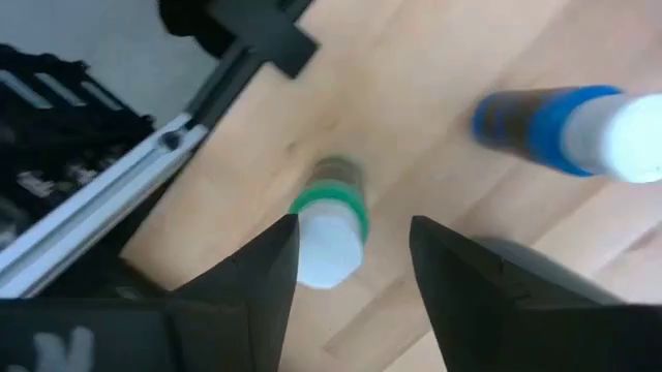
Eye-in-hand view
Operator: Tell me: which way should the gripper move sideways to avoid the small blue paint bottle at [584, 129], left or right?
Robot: left
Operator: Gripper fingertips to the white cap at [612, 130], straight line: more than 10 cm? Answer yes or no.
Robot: no
